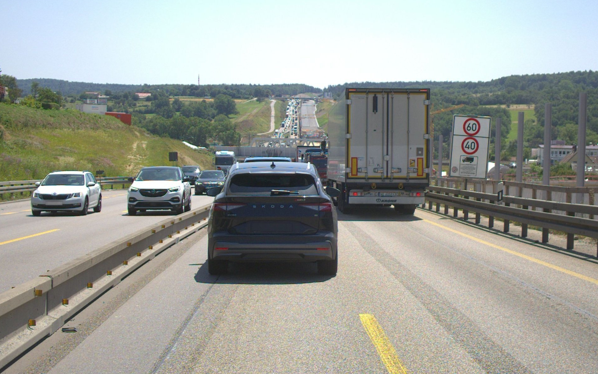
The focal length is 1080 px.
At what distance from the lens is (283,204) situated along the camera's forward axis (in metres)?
13.9

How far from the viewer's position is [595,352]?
910 centimetres

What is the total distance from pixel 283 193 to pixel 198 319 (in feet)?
11.5

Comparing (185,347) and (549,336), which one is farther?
(549,336)

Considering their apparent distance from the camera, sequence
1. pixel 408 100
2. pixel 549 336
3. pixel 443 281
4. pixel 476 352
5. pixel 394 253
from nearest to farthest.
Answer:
pixel 476 352 → pixel 549 336 → pixel 443 281 → pixel 394 253 → pixel 408 100

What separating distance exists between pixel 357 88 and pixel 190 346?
954 inches

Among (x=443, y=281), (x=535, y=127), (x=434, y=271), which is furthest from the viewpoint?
(x=535, y=127)

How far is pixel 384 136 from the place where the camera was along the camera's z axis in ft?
108

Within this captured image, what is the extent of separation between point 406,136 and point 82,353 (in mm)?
24788

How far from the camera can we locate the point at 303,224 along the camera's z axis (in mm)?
14091

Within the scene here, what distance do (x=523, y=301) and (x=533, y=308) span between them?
2.36ft

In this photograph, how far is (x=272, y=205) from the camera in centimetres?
1388

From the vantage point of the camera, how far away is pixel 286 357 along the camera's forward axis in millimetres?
8753

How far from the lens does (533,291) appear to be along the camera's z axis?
13.6 meters

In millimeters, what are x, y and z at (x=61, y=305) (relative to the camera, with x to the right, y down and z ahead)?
(-2245, 1107, 10190)

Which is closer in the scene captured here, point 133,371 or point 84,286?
point 133,371

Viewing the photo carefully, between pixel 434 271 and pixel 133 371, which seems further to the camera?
pixel 434 271

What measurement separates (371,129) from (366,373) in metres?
25.1

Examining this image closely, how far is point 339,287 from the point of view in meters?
13.9

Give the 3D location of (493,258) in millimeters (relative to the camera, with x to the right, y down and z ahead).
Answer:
(3370, 1226, 18737)

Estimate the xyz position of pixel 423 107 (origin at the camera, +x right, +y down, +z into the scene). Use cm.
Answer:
(380, -239, 3289)

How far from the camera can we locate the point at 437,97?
32604mm

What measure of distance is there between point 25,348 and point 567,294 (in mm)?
7304
